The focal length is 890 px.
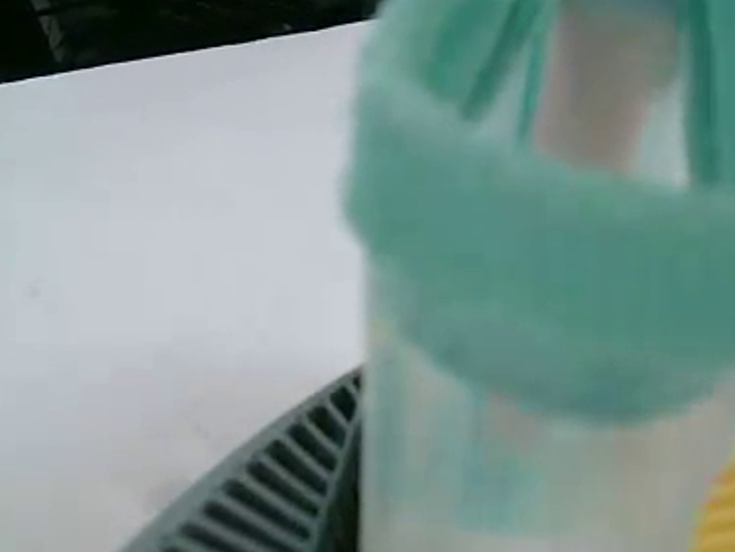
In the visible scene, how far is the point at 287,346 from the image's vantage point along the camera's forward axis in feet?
1.07

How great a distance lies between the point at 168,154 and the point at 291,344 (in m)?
0.14

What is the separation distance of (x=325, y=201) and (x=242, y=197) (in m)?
0.04

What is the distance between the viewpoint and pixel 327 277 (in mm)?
349

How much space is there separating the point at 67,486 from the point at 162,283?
0.291 ft

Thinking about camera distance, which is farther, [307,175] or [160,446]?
[307,175]

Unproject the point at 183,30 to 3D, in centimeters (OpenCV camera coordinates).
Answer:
(-16.3, -21.9, 79.9)

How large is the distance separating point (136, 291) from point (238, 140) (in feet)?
0.33

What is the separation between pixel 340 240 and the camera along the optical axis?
0.36 meters

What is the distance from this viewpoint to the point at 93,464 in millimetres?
299

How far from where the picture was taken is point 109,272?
1.189 ft

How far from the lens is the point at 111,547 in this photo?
0.909 ft

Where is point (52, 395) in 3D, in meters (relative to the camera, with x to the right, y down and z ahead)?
(-0.107, 0.040, 0.320)

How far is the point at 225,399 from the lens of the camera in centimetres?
31.1

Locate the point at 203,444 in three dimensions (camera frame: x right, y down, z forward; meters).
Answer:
(-0.053, 0.054, 0.299)

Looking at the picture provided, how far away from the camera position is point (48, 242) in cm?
37.8

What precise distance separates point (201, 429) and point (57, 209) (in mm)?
142

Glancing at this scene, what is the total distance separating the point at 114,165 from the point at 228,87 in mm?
75

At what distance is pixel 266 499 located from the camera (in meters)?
0.11
